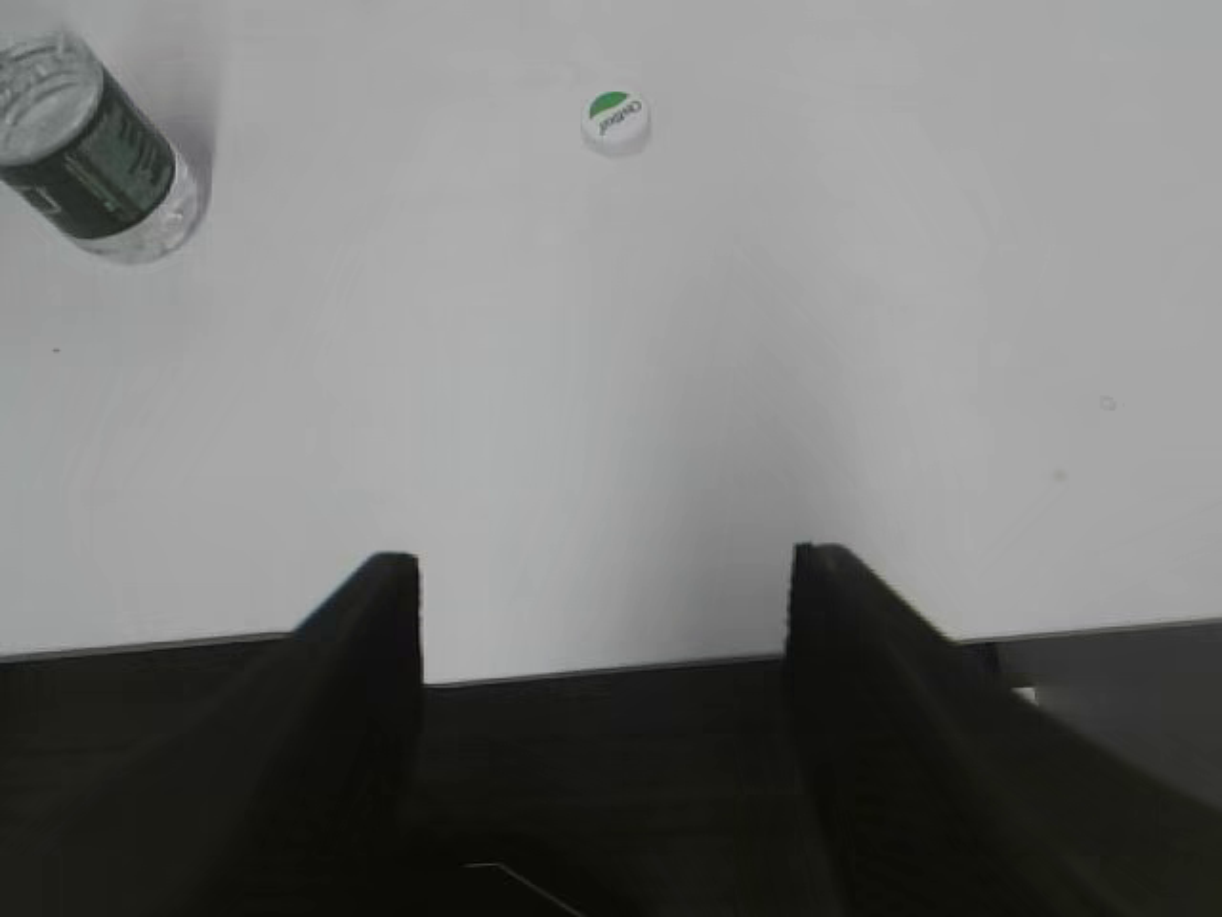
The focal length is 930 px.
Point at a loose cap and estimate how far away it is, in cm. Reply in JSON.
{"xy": [615, 125], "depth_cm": 42.4}
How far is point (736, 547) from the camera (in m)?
0.359
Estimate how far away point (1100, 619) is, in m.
0.346
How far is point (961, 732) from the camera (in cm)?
7.8
